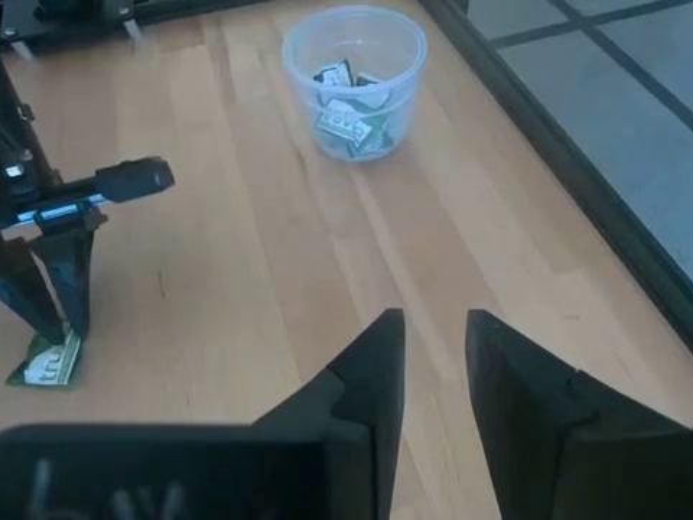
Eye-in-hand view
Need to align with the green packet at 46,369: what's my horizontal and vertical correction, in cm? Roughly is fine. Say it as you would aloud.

twenty-three centimetres to the left and eleven centimetres down

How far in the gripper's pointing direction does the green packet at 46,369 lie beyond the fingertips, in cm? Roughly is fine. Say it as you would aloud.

fifteen centimetres

